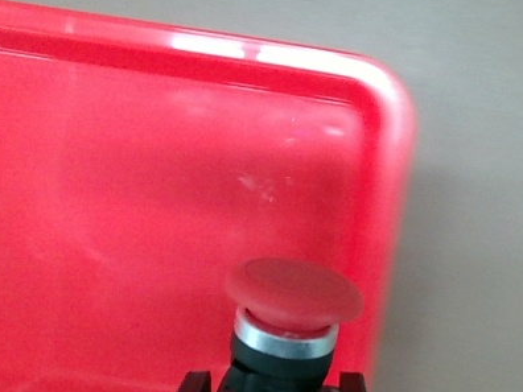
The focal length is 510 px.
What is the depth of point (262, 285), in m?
0.137
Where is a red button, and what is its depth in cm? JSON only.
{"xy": [293, 292], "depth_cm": 13.7}
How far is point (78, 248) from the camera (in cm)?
29.9
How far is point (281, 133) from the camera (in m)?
0.286
